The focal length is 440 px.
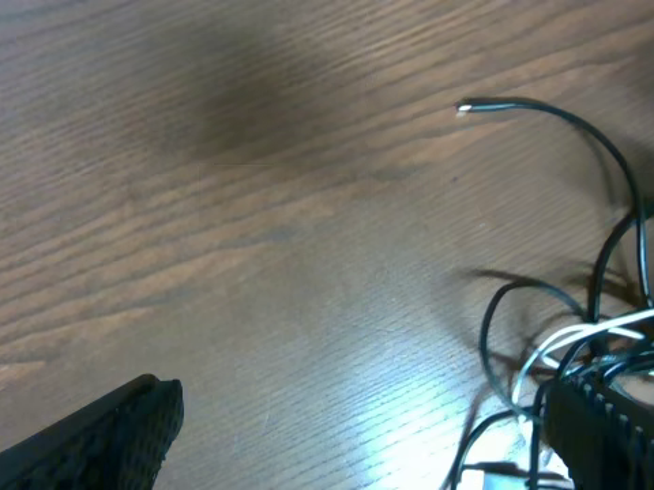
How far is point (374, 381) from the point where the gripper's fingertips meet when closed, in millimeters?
201

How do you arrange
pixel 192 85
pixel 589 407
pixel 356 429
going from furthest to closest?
pixel 192 85 → pixel 356 429 → pixel 589 407

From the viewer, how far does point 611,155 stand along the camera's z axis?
0.291 meters

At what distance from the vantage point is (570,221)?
289mm

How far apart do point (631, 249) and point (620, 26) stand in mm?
161

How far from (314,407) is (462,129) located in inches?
8.27

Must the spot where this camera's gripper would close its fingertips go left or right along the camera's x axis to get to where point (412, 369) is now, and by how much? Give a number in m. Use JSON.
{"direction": "right", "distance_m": 0.048}

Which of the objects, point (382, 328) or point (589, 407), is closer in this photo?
point (589, 407)

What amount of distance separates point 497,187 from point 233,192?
0.583 ft

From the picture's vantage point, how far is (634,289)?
0.284m

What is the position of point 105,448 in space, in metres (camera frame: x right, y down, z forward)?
(-0.034, 0.031, 0.071)

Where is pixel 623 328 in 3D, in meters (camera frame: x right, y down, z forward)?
(0.201, 0.057, 0.281)

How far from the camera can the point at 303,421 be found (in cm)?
28.7

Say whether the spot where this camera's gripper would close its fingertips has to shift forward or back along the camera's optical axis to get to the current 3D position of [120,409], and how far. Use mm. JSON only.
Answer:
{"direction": "back", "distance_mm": 18}

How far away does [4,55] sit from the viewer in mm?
311

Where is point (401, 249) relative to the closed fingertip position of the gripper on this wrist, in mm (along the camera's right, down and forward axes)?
(42, -31, 197)

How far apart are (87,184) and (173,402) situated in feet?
0.836

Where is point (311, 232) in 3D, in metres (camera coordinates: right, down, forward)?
(-0.010, -0.009, 0.295)

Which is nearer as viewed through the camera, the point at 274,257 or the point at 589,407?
the point at 589,407

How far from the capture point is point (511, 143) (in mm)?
294

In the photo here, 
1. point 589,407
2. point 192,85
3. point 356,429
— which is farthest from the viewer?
point 192,85

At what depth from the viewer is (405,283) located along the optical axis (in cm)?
29.0

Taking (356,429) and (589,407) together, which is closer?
(589,407)

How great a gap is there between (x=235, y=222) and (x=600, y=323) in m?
0.255

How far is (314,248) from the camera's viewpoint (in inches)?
11.59

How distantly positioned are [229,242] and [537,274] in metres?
0.207

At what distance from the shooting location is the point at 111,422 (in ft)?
0.244
